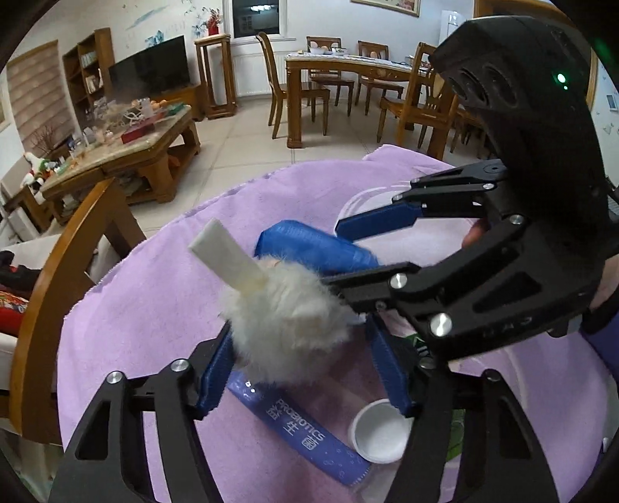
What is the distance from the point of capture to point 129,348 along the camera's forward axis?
4.75 inches

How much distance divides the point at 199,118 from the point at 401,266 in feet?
10.395

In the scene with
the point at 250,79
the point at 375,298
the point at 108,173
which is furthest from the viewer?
the point at 250,79

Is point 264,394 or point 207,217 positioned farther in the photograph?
point 207,217

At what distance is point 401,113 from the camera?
1.337 meters

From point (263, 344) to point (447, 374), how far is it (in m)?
0.072

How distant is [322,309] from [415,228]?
5.72 inches

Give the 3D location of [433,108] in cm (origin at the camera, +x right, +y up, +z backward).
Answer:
(95.1, 111.9, -133.4)

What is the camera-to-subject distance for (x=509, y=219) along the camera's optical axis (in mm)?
69

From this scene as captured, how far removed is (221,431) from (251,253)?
0.123 m

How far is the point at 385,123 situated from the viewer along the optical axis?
229.6cm

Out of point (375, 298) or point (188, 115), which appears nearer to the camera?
point (375, 298)

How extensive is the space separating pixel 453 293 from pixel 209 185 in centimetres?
164.3

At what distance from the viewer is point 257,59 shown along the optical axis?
7.273 feet

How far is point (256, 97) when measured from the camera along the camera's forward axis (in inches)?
104.38

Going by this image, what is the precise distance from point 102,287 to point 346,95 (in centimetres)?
342.5

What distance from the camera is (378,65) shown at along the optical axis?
120.1 centimetres

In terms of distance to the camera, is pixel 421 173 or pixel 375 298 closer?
pixel 375 298

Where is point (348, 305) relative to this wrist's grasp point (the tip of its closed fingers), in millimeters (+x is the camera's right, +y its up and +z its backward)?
(18, 16, 33)

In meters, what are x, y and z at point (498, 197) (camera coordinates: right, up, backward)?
(0.091, 0.029, -0.083)

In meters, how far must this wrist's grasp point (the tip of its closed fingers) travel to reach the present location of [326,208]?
0.111

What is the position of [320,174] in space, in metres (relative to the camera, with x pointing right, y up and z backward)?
(0.015, 0.084, -0.229)

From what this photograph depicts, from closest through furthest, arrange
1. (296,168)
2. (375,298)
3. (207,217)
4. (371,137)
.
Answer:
(375,298)
(207,217)
(296,168)
(371,137)

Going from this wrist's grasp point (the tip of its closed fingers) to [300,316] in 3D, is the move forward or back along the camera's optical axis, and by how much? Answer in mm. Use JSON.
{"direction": "back", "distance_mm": 38}

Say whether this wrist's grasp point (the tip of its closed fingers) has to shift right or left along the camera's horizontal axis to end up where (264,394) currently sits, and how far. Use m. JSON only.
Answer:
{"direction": "left", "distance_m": 0.021}

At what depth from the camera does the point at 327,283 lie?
103 mm

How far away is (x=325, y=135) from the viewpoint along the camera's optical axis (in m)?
1.981
